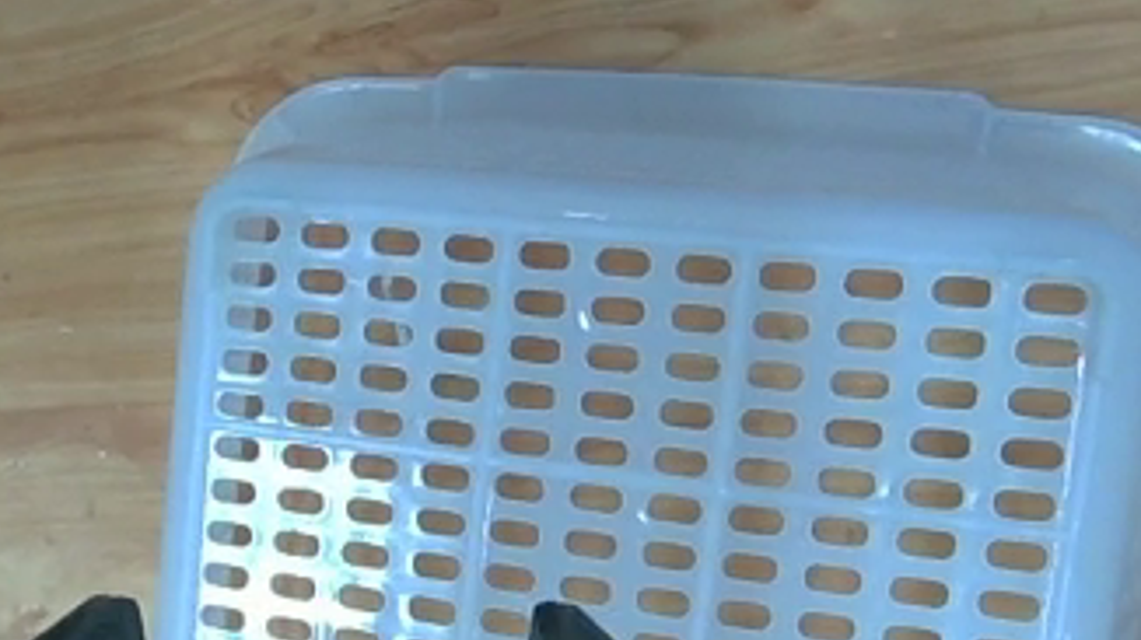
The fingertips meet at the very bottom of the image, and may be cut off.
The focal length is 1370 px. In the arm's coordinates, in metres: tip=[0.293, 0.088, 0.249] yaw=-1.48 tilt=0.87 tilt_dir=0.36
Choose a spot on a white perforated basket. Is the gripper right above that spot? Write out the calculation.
White perforated basket: at (750, 610)
Spot straight below the gripper: (560, 528)
Offset right in the image ≈ 0.038 m
Offset up in the image ≈ -0.014 m
Image right, in the arm's axes = (cos(yaw), sin(yaw)) = (cos(-1.48), sin(-1.48)) = (0.091, -0.996)
Image up, in the arm's axes = (-sin(yaw), cos(yaw)) = (0.996, 0.091)
Move = offset right × image right + offset up × image up = 0.038 × (0.091, -0.996) + (-0.014) × (0.996, 0.091) = (-0.010, -0.039) m
Target = tip + move = (0.293, 0.088) + (-0.010, -0.039) = (0.283, 0.049) m
Distance to move = √((-0.010)² + (-0.039)²) = 0.040 m
Lined up (within 0.02 m)? 0.040 ≥ 0.02, so no
